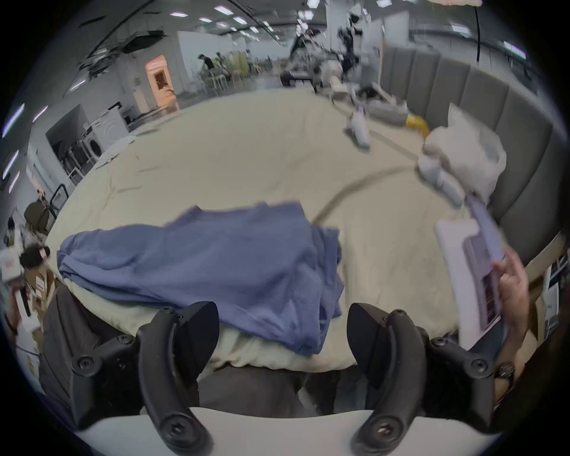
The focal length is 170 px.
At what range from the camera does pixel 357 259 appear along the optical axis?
19.7 centimetres

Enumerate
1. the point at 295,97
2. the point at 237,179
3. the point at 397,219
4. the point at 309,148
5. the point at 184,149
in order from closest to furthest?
the point at 397,219, the point at 237,179, the point at 309,148, the point at 184,149, the point at 295,97

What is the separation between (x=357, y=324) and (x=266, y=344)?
4.15 inches

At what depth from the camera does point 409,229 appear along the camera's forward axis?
0.715 feet

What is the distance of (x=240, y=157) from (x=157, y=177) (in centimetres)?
22.3

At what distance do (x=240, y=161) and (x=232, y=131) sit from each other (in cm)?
17.4

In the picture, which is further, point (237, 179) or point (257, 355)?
point (237, 179)

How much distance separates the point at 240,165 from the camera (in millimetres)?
317

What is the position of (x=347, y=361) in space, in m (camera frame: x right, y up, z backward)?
(0.065, -0.139, -0.132)

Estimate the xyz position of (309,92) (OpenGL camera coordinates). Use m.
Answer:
(0.132, 0.722, -0.704)

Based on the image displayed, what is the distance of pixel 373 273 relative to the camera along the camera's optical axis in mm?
185

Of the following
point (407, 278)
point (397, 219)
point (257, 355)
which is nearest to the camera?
point (257, 355)

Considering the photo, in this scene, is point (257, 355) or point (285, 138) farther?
point (285, 138)

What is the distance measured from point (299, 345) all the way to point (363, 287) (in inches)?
3.91

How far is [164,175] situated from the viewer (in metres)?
0.327

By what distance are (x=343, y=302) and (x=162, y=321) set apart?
0.171 metres

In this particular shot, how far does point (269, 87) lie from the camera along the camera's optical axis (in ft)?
10.097

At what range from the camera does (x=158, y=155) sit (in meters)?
0.400

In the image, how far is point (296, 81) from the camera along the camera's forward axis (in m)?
2.643

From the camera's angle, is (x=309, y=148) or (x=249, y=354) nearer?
(x=249, y=354)

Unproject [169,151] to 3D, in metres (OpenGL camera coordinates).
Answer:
(-0.354, 0.236, -0.404)

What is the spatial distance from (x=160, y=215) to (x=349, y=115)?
2.053 feet

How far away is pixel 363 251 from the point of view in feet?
0.667
